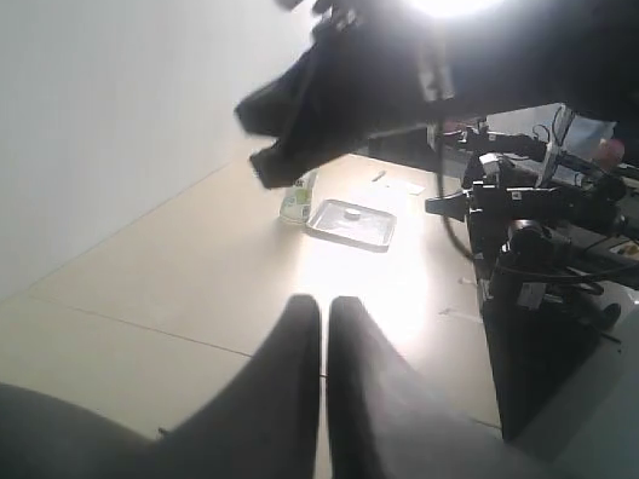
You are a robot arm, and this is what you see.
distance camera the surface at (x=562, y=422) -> The surface at (x=562, y=422) sits about 118.6cm away.
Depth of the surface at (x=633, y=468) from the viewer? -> It's 119.6cm away.
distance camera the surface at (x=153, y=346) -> Close to 71.9cm.
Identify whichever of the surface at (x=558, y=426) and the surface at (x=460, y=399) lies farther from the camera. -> My answer is the surface at (x=558, y=426).
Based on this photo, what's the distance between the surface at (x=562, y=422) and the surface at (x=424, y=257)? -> Somewhere around 44.9cm.
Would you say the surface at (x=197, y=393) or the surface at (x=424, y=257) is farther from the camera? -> The surface at (x=424, y=257).
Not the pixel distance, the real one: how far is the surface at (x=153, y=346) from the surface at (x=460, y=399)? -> I'd say 36.7cm.
